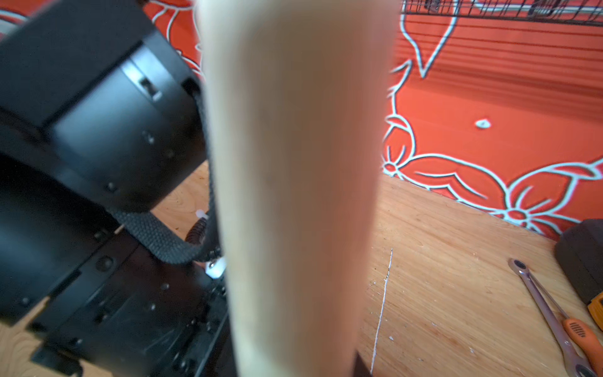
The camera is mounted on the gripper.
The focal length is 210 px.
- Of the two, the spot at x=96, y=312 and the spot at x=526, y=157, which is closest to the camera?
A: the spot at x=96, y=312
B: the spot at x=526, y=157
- A
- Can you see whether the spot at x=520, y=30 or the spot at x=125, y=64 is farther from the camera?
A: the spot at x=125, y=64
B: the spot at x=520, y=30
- B
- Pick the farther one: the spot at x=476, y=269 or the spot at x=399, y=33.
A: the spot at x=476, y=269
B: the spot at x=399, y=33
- B
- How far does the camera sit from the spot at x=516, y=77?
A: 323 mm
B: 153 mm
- A
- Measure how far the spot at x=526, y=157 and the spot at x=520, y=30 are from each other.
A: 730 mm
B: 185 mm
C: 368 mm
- B
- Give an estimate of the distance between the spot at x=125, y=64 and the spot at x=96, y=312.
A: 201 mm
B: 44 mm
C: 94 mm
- C
